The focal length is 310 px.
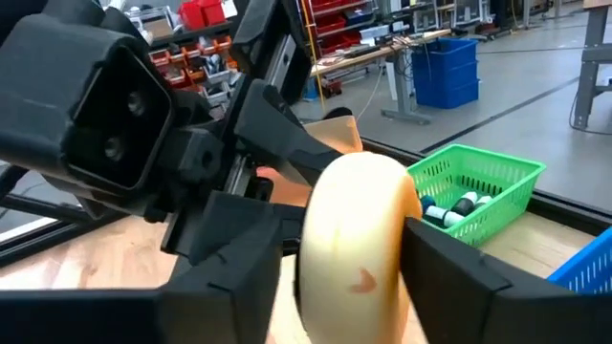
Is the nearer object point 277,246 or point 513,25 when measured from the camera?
point 277,246

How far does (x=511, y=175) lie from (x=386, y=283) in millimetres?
328

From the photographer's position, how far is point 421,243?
8.5 cm

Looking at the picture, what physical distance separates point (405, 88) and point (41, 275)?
10.052 ft

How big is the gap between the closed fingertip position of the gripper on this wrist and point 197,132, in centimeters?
7.1

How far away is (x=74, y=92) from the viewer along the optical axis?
0.299ft

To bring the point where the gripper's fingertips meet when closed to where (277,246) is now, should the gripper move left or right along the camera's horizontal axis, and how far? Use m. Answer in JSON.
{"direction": "left", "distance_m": 0.020}

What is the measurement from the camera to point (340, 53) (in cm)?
270.7

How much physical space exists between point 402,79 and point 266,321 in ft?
10.410

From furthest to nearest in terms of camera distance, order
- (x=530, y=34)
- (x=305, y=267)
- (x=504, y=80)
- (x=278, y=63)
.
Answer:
(x=530, y=34), (x=504, y=80), (x=278, y=63), (x=305, y=267)

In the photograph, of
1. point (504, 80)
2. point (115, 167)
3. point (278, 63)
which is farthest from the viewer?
point (504, 80)

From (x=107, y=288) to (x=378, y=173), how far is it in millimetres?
452

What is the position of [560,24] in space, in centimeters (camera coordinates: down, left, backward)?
(-229.4, -389.4, -471.0)

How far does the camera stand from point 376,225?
8.7 centimetres

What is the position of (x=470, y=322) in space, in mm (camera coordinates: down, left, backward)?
(31, -34, -64)

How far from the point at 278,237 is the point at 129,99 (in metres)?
0.071

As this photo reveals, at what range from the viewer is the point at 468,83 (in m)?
2.971

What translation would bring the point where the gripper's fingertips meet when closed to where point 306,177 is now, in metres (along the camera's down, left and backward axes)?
(-0.017, 0.011, -0.027)

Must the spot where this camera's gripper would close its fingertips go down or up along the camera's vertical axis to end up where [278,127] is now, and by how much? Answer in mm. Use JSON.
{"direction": "up", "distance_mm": 39}

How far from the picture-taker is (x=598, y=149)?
6.081ft

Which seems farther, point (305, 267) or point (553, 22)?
point (553, 22)

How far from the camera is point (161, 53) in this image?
2.066 metres

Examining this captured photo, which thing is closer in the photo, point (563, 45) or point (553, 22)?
point (563, 45)

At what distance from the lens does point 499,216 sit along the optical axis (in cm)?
30.9

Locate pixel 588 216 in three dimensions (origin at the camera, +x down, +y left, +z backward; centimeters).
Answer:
(4.1, -26.6, -29.0)

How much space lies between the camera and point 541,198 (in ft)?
1.070

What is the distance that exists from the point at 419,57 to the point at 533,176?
2989mm
